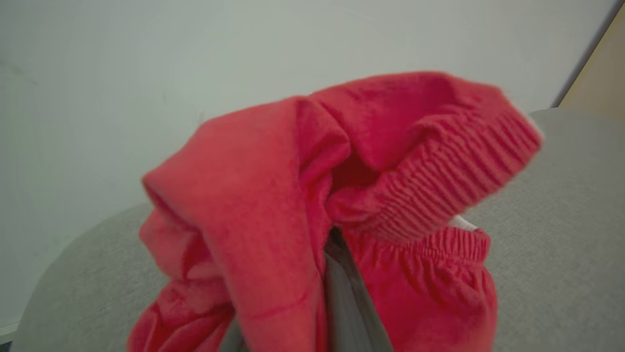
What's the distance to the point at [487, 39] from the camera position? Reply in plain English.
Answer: Along the camera's viewing axis, the point at [487, 39] is 397 mm out.
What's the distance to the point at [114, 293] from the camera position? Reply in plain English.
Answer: Along the camera's viewing axis, the point at [114, 293] is 130 mm out.
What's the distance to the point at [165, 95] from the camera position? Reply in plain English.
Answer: Along the camera's viewing axis, the point at [165, 95] is 259 mm out.
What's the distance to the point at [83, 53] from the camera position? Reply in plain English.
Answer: Along the camera's viewing axis, the point at [83, 53] is 207 mm out.
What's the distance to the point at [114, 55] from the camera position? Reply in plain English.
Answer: Along the camera's viewing axis, the point at [114, 55] is 219 mm out.
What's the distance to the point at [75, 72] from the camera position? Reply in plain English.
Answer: Along the camera's viewing axis, the point at [75, 72] is 213 mm out.
